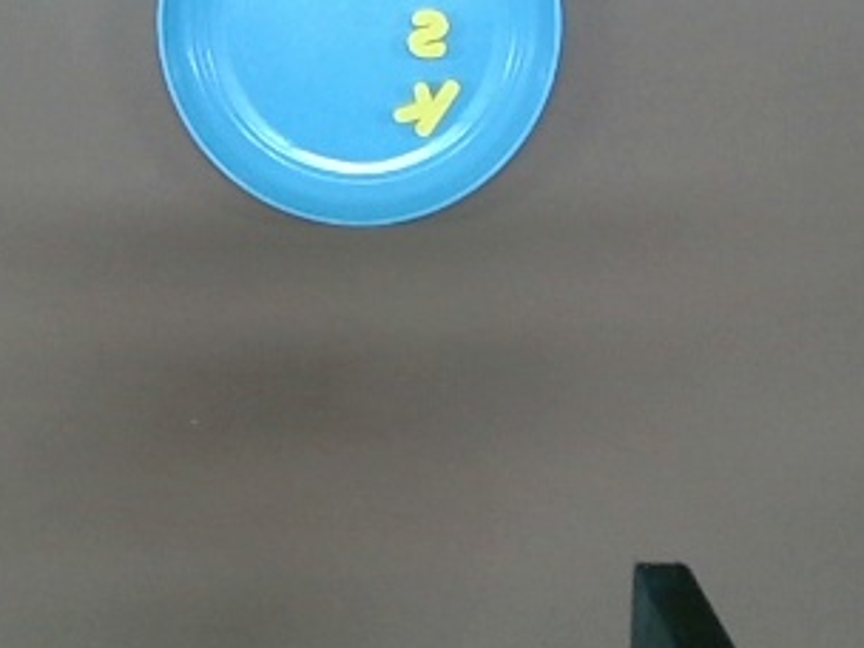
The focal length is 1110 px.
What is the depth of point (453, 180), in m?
0.56
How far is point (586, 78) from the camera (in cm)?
57.0
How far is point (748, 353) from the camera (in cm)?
59.9
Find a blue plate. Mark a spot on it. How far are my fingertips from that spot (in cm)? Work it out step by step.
Where the fingertips would meet: pixel (312, 588), depth ≈ 16.4 cm
Blue plate: pixel (356, 1), depth ≈ 55.4 cm
Ahead = object depth − fingertip depth = 55.4 − 16.4 = 39.0 cm
Right of the fingertips ≈ -0.2 cm
Down from the fingertips ≈ -14.8 cm
Straight-line distance = √(ahead² + right² + down²) = √(39.0² + (-0.2)² + (-14.8)²) = 41.7 cm
